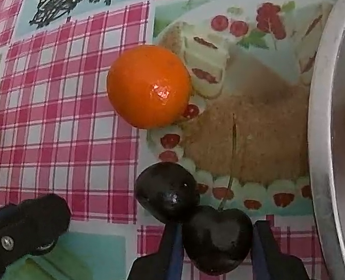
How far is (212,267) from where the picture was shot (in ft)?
0.36

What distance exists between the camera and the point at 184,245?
0.388ft

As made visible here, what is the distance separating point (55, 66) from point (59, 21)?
3.7 cm

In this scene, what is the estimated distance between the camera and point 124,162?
6.11 inches

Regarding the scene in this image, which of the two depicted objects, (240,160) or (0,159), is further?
(0,159)

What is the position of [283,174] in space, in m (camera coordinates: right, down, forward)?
(0.047, 0.015, 0.127)

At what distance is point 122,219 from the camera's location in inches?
5.86

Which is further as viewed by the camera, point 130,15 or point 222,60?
point 130,15

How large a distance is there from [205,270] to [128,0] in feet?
0.51

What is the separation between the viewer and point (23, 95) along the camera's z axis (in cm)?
19.5

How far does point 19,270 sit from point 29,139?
80 millimetres

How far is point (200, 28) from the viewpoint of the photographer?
0.517ft

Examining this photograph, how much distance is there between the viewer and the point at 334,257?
3.32 inches

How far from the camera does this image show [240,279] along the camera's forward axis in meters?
0.12

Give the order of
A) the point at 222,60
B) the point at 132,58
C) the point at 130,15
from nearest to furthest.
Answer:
the point at 132,58
the point at 222,60
the point at 130,15

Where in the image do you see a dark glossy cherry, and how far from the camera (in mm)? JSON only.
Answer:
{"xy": [217, 241], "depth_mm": 109}

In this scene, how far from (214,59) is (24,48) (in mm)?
145

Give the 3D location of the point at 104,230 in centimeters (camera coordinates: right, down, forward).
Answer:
(-3.4, 4.4, 15.1)
